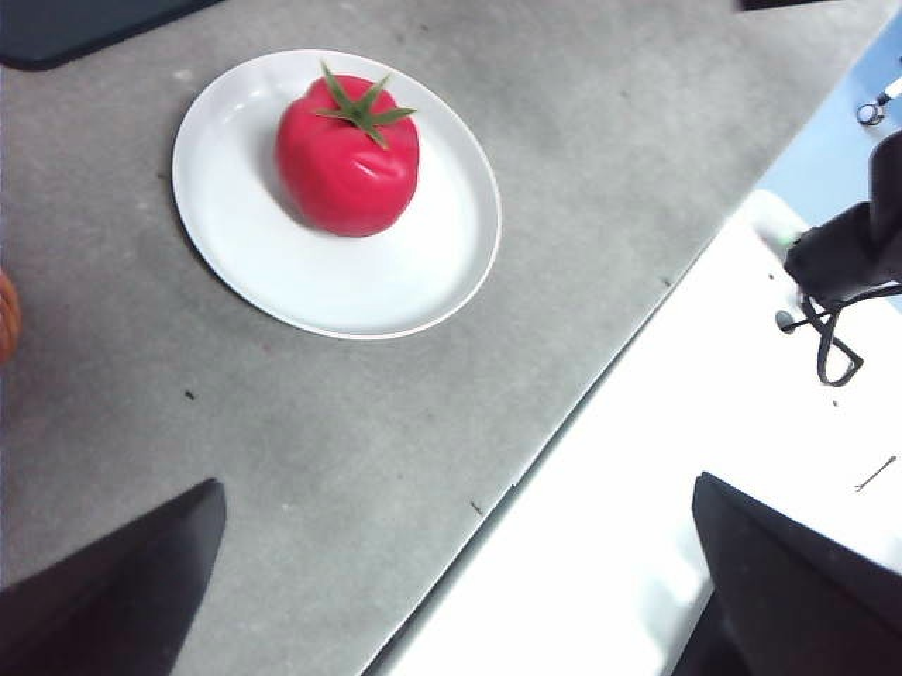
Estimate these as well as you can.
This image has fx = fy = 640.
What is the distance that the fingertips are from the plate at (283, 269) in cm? 25.6
